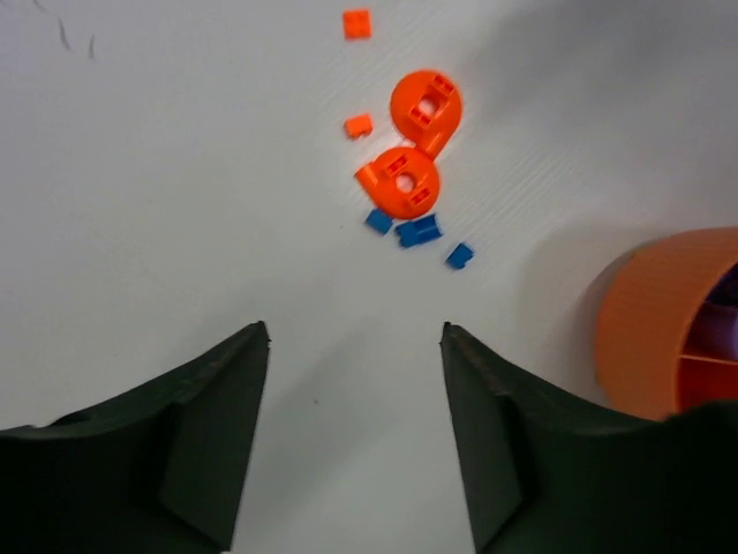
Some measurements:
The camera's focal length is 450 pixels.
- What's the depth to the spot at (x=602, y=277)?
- 0.308 m
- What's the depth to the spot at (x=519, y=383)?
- 0.091 m
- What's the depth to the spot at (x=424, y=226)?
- 0.292 m
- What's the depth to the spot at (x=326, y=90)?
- 0.284 m
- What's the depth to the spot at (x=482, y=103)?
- 0.291 m
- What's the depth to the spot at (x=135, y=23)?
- 0.272 m
